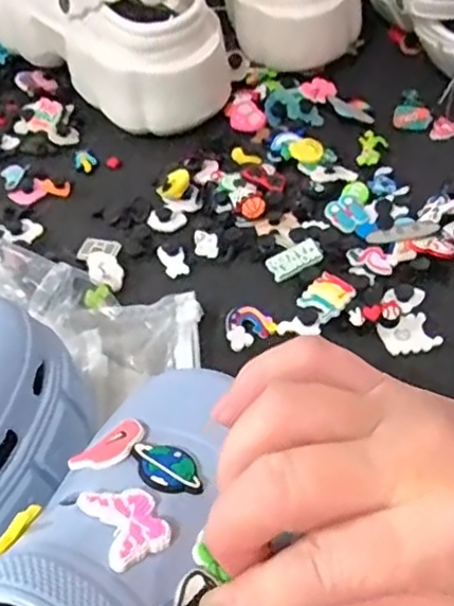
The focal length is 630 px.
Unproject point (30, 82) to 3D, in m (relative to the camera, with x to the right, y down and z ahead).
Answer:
(-0.161, -0.176, 0.584)

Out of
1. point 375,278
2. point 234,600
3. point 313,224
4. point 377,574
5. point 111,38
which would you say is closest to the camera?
point 377,574

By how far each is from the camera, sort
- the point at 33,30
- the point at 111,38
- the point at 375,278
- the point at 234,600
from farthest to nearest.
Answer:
the point at 33,30
the point at 111,38
the point at 375,278
the point at 234,600

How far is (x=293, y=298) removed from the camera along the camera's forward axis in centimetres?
38.8

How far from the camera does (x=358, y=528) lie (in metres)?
0.15

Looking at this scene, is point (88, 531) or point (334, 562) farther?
point (88, 531)

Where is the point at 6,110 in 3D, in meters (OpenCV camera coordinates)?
(-0.176, -0.149, 0.566)

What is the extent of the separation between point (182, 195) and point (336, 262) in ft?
0.40

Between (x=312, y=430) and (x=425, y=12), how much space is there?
420 mm

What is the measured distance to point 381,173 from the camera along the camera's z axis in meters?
0.46

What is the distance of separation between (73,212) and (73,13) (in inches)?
5.52

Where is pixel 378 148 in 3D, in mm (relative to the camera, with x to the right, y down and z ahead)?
(111, -107, 475)

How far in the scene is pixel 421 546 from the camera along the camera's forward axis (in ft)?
0.47

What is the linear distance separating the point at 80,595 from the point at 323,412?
83 mm

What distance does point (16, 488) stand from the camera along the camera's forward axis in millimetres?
262

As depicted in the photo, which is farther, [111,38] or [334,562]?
[111,38]

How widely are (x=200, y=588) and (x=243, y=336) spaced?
200 millimetres

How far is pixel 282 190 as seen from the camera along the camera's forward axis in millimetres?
450

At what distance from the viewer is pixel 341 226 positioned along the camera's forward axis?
42.9cm

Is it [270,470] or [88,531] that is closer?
[270,470]

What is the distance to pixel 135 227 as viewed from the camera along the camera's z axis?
446 mm

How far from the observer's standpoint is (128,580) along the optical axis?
0.18m

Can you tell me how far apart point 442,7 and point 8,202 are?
33.4cm
